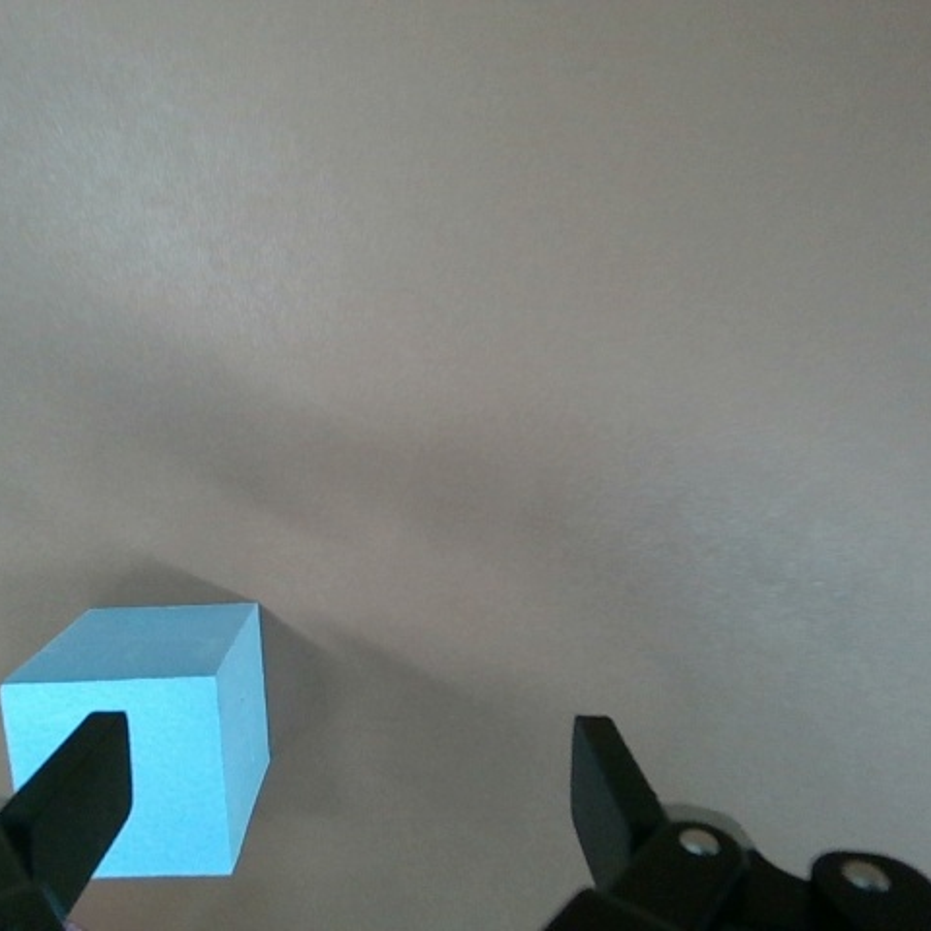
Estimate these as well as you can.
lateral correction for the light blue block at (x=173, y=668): left
